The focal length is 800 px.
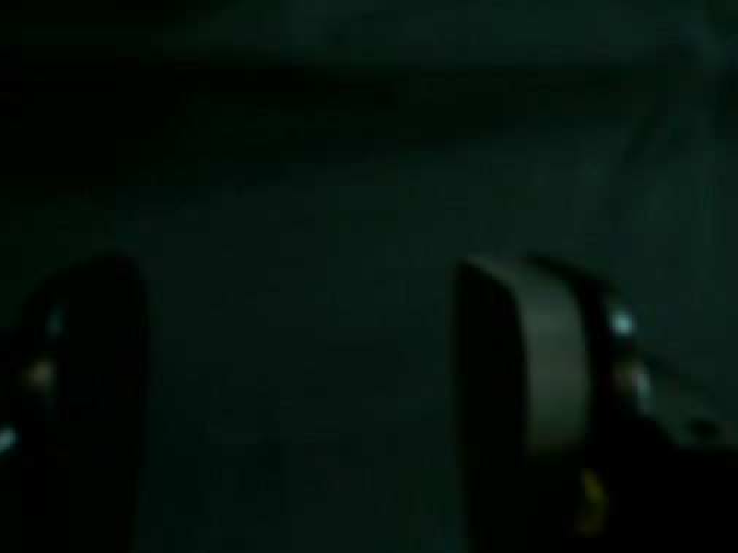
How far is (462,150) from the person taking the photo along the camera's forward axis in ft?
0.764

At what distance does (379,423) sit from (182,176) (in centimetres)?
8.8

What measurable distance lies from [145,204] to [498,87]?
10.5 cm

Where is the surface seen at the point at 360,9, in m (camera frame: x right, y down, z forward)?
(-0.003, -0.072, 0.226)

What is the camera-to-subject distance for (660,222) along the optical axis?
24.7cm

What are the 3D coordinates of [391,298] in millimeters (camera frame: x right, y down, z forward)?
(6, 7, 228)

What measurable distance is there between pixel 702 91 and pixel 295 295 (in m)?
0.136

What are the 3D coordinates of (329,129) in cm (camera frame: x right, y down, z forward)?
(-1.1, -4.0, 22.5)

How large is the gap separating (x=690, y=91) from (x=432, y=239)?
0.299 feet

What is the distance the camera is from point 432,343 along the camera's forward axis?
0.753 feet

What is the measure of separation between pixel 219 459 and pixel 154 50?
0.113 metres

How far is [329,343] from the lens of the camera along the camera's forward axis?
225 mm

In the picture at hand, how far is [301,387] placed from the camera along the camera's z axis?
224 mm

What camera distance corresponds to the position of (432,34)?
231 millimetres

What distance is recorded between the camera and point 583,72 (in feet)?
0.793

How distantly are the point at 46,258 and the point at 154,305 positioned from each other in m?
0.031

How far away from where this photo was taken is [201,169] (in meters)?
0.219

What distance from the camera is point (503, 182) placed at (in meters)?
0.235
